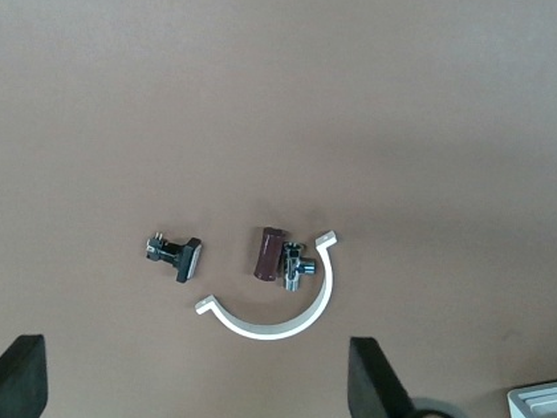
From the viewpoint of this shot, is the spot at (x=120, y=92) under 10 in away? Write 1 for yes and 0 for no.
0

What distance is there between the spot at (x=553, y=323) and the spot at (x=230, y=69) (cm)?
52.6 cm

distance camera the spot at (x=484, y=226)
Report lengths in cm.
66.4 cm

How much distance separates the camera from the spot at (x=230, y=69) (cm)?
59.2 cm

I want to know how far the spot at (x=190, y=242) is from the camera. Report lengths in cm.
64.2 cm

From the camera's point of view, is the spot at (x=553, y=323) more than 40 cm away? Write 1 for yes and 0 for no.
1

